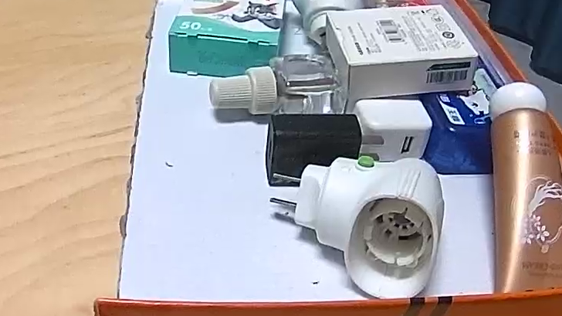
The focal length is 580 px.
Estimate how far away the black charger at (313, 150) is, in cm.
29.0
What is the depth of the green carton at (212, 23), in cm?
37.7
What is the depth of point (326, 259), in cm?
26.9
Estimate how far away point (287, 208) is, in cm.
28.7
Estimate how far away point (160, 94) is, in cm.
35.3
